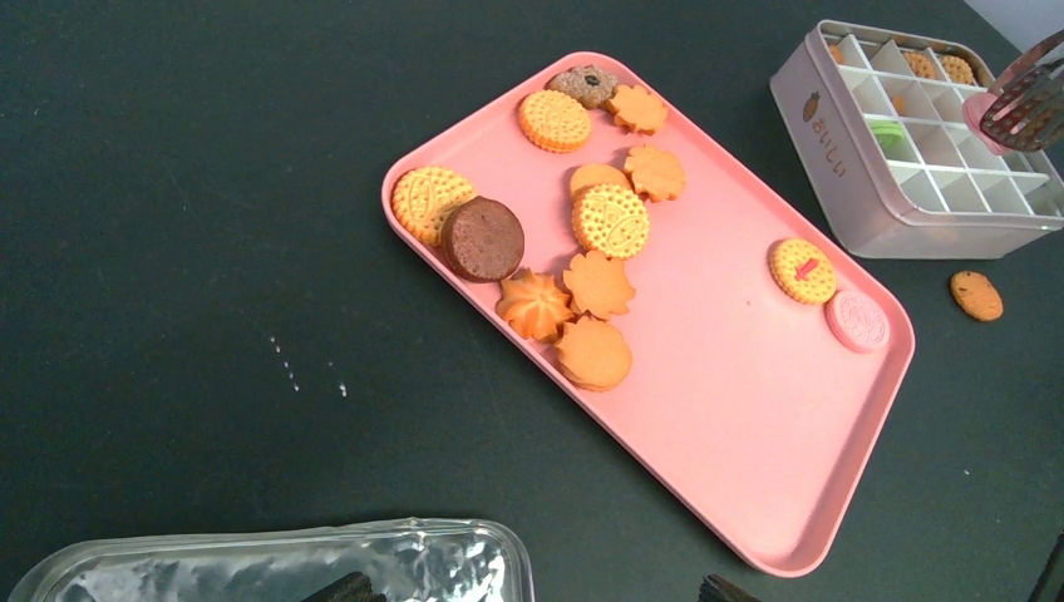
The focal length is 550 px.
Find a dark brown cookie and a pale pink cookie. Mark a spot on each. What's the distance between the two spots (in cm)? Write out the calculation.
Dark brown cookie: at (482, 237), depth ~ 27.9 cm
Pale pink cookie: at (858, 322), depth ~ 35.3 cm
Offset in the image plane ~ 24.1 cm
Depth offset = 35.3 - 27.9 = 7.4 cm
Total distance = sqrt(offset in the image plane**2 + depth offset**2) = sqrt(24.1**2 + 7.4**2) = 25.2 cm
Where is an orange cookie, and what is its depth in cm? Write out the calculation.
Position in the image: (651, 163)
Edges: (625, 164), (684, 185)
Span in the image = sqrt((684 - 625)**2 + (185 - 164)**2) = 63 px
Real span ~ 4.1 cm
Distance from the camera = focal length * real span / span in the image = 550 * 4.1 / 63 = 35.8 cm
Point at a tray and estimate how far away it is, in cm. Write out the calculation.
Position in the image: (748, 406)
Edges: (479, 110), (862, 469)
Span in the image = sqrt((862 - 479)**2 + (469 - 110)**2) = 525 px
Real span ~ 30.4 cm
Distance from the camera = focal length * real span / span in the image = 550 * 30.4 / 525 = 31.8 cm
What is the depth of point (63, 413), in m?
0.219
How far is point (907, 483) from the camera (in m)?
0.319
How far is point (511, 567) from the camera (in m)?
0.237
